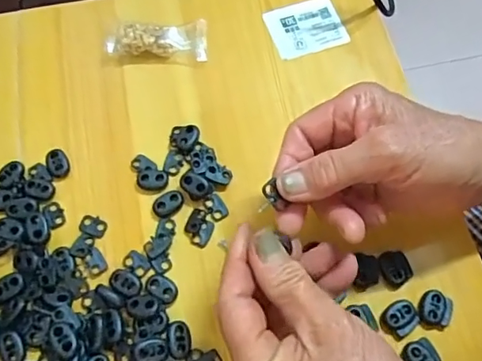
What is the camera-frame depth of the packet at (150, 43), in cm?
40.5
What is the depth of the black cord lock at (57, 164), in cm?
36.2
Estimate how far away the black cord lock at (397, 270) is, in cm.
32.7
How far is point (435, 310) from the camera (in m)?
0.311
